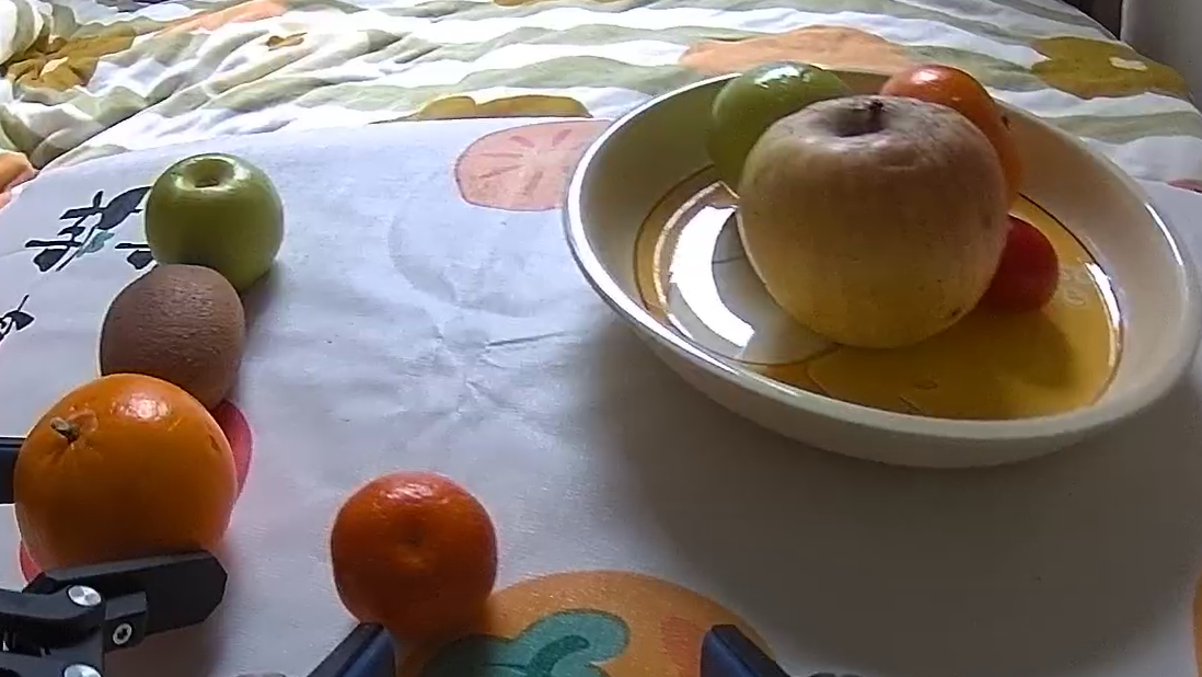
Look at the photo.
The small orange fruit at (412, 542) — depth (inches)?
6.6
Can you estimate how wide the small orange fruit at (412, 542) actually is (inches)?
1.4
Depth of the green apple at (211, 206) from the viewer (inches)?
10.2
